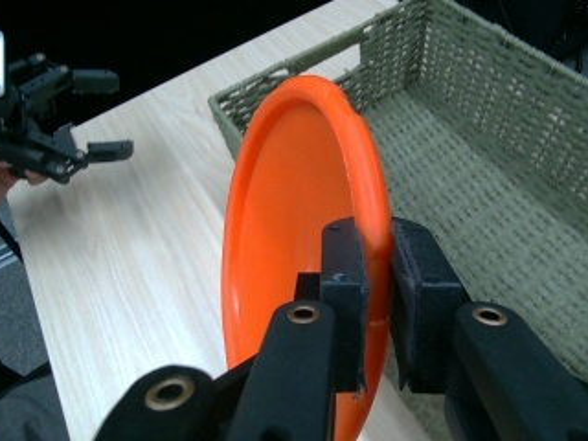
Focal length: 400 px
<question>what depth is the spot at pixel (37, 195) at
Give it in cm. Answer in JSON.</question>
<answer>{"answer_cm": 52.2}</answer>
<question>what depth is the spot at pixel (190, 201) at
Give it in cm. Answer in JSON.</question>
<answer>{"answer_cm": 47.0}</answer>
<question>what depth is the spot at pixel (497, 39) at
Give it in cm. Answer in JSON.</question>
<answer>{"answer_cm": 35.8}</answer>
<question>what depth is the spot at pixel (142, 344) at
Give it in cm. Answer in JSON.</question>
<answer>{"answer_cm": 39.2}</answer>
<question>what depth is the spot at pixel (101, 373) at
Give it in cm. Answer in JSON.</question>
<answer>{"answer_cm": 38.4}</answer>
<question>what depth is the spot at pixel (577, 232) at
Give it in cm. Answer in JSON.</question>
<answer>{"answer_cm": 35.6}</answer>
